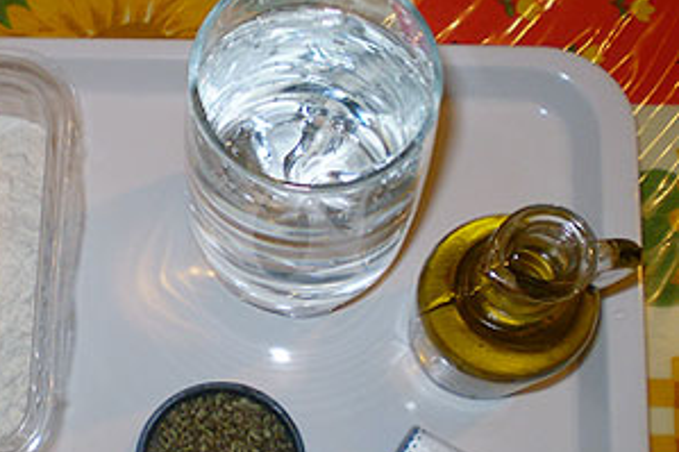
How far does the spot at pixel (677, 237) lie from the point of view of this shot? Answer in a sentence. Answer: It's roughly 706 mm from the lens.
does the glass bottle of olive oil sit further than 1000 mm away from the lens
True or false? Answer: False.
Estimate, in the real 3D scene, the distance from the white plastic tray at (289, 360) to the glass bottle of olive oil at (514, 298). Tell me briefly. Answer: Best guess: 119 mm.
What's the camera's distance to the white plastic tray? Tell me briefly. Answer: Estimated at 680 mm.
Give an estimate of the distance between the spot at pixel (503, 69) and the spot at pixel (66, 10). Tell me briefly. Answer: Approximately 209 mm.
